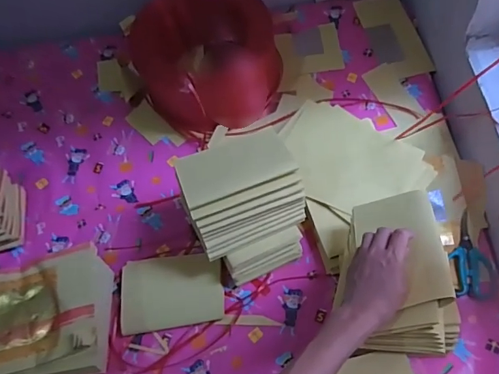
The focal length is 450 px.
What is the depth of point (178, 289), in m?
0.72
